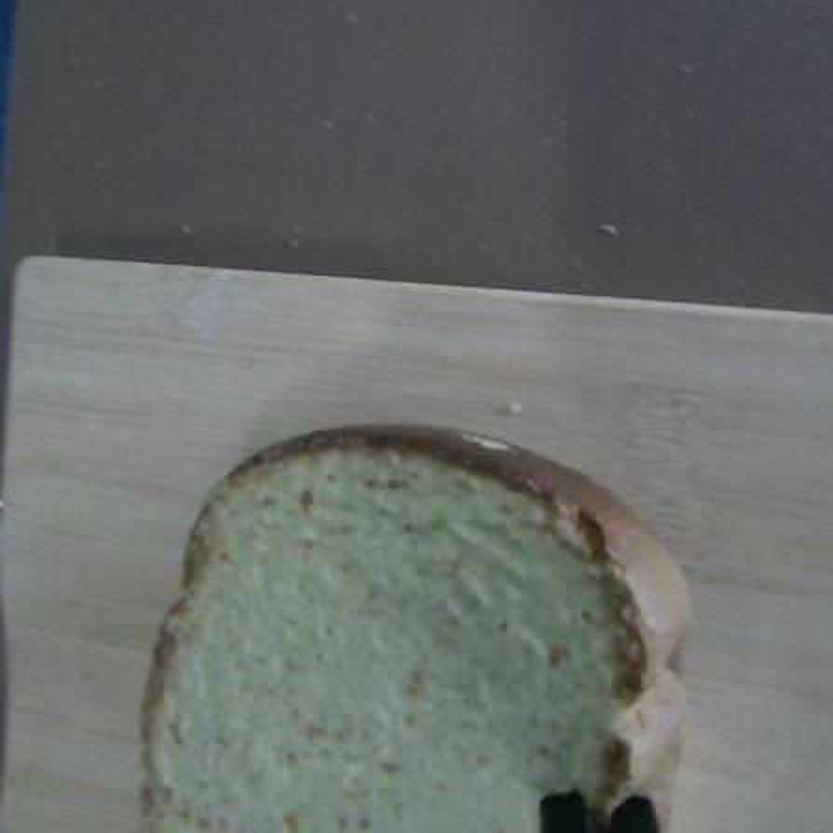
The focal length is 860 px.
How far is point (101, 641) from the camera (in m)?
0.211
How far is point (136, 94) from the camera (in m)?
0.224
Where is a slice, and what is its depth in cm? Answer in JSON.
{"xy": [423, 628], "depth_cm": 15.6}
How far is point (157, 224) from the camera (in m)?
0.223
